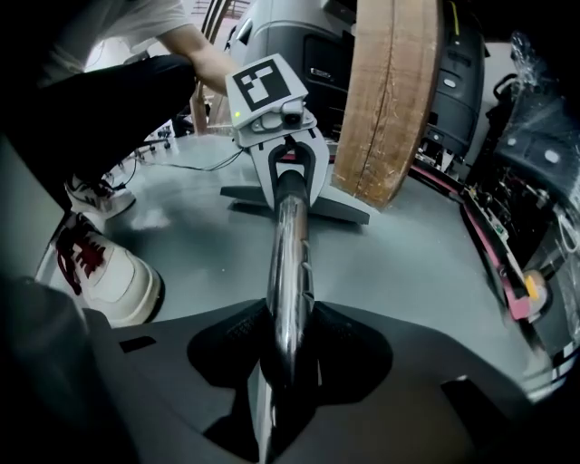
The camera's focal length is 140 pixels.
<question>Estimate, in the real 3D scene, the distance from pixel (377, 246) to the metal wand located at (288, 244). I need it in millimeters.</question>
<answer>182 mm.</answer>
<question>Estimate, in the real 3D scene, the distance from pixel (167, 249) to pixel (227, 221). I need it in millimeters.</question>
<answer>114 mm.</answer>
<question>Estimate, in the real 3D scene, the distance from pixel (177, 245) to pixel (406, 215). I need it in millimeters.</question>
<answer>493 mm.</answer>
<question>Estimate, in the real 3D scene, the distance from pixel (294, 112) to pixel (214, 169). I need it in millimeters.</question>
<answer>392 mm.</answer>
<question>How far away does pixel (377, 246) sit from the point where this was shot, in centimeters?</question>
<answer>21.0 cm.</answer>
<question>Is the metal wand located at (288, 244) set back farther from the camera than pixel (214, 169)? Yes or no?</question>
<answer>No.</answer>
